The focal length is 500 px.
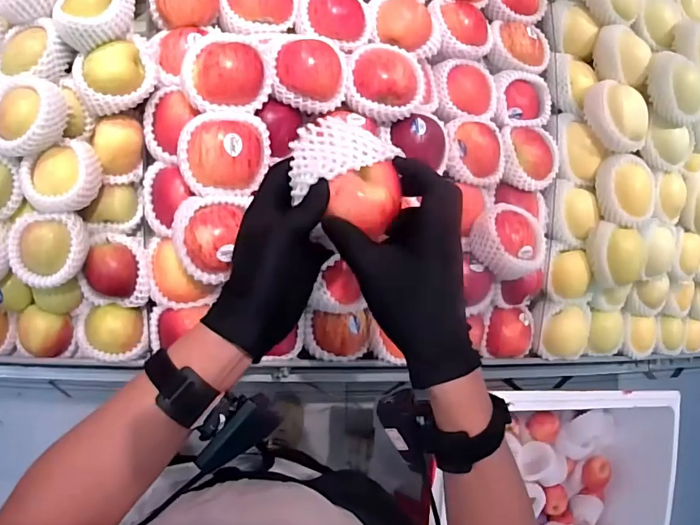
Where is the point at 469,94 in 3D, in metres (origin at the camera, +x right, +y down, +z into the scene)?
(0.159, -0.222, 0.623)

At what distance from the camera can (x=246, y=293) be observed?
33.8 centimetres

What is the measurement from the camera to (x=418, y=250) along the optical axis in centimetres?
34.9

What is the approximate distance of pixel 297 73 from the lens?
494 mm

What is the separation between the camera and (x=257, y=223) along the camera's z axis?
35.8 cm

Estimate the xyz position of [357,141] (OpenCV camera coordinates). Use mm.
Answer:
(7, -91, 373)

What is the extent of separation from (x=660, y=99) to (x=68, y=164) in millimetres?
720

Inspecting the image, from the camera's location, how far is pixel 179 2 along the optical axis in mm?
472

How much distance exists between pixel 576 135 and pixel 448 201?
0.395 metres

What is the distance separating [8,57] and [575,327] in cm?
80.2

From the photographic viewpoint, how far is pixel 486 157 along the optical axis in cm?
61.1

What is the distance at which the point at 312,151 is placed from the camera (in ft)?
1.217

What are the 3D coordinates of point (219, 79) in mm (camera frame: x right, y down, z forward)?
(-119, -179, 449)

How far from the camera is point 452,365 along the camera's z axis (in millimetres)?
353

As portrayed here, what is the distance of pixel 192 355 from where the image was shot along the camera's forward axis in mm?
331
